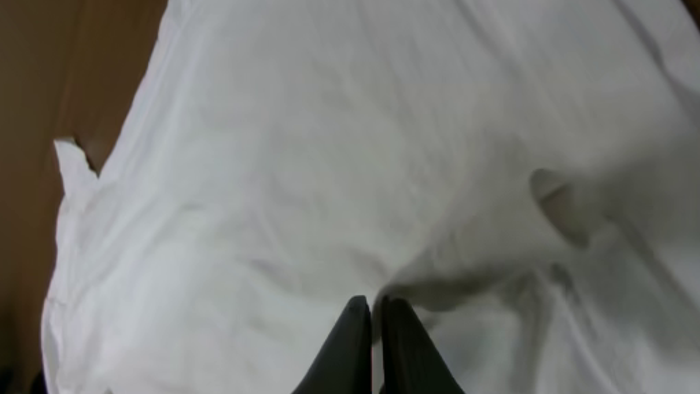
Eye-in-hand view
Query: need to line up on the white fabric at column 412, row 52, how much each way
Report lengths in inches. Use a full sentence.
Result: In the wrist camera view, aligning the jaws with the white fabric at column 412, row 52 takes a move of 0.3 inches right and 1.7 inches up.
Query: Robot, how far forward along the approach axis is the white fabric at column 412, row 52 from your fingertips? Report lengths in inches. Use a full sentence.
Result: For the fingertips to be even with the white fabric at column 412, row 52, the arm must advance 2.7 inches.
